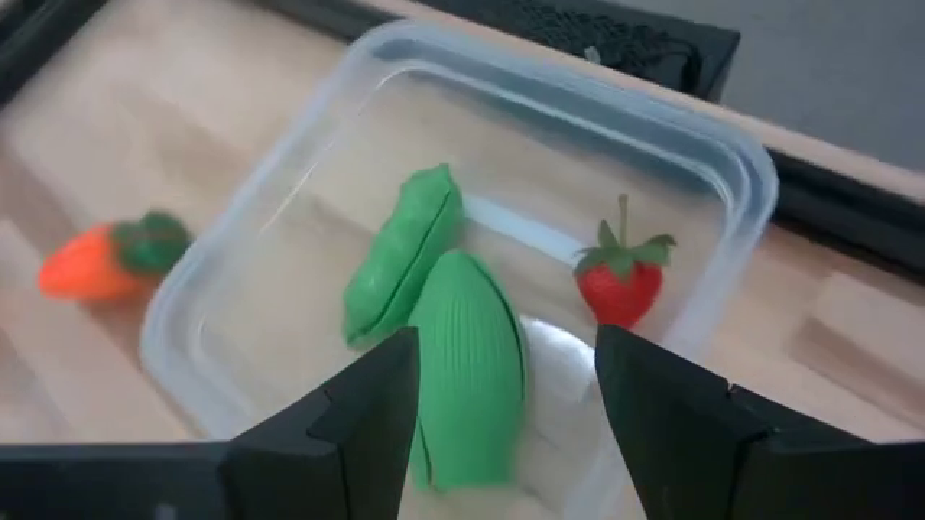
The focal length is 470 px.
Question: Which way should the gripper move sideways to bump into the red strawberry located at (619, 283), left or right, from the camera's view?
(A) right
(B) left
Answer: A

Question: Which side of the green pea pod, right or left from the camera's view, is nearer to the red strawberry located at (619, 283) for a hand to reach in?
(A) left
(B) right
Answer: B

